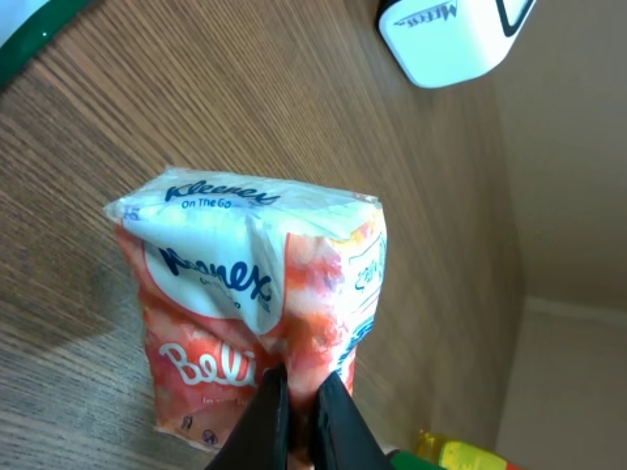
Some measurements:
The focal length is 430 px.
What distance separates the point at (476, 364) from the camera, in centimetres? approximately 55.9 centimetres
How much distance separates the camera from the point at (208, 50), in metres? approximately 0.161 metres
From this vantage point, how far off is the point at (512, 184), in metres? approximately 0.633 metres
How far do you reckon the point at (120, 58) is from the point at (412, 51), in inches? approximately 8.0 inches
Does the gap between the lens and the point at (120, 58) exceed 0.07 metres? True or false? true
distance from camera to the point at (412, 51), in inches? approximately 11.0 inches
